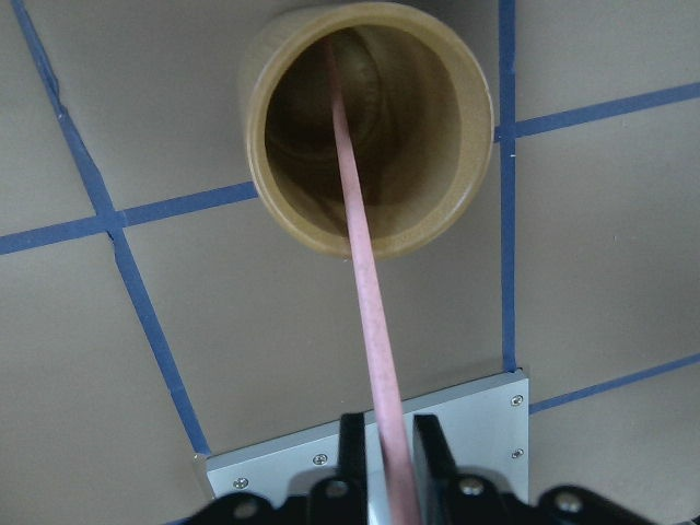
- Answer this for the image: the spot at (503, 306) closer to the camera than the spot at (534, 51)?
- no
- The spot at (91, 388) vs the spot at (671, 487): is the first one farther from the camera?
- no
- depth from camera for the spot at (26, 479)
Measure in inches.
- 13.3 inches
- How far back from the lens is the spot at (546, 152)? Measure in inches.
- 12.5 inches
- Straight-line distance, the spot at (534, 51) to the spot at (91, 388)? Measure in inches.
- 13.2 inches
